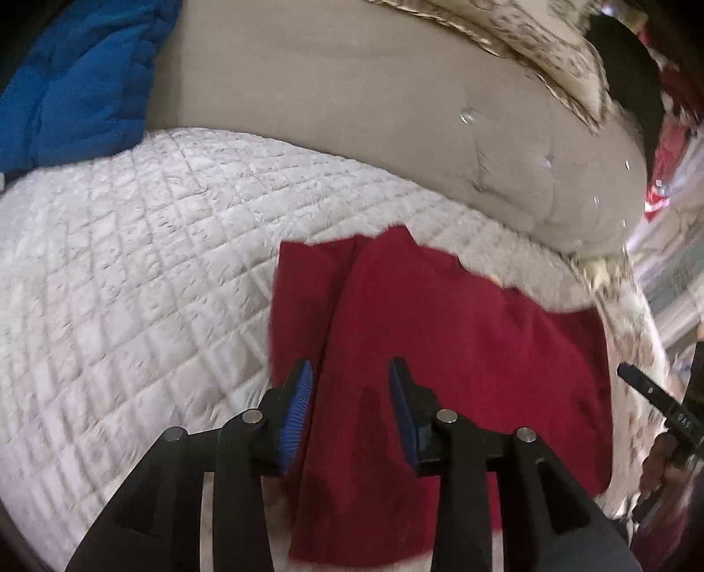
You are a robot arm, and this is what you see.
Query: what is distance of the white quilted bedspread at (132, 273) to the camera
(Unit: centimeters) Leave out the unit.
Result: 16.0
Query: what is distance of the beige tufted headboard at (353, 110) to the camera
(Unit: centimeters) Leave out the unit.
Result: 29.7
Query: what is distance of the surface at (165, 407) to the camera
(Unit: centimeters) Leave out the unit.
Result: 12.8
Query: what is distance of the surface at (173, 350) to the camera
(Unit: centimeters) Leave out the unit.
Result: 14.8
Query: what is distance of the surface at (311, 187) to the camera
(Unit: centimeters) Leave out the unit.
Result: 27.7
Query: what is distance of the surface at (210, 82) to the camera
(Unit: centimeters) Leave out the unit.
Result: 25.5
